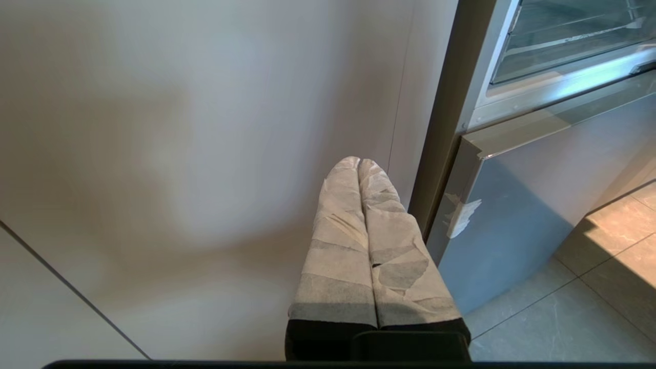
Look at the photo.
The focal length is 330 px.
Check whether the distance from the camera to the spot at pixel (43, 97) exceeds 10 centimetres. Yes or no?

Yes

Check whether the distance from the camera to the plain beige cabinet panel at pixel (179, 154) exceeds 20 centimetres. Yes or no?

Yes

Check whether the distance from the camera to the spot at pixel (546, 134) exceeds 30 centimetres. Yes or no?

Yes

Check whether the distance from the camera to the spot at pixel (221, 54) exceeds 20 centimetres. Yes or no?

Yes

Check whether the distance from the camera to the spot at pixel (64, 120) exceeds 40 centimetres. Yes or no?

No

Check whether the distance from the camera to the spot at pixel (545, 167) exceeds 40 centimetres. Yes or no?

Yes

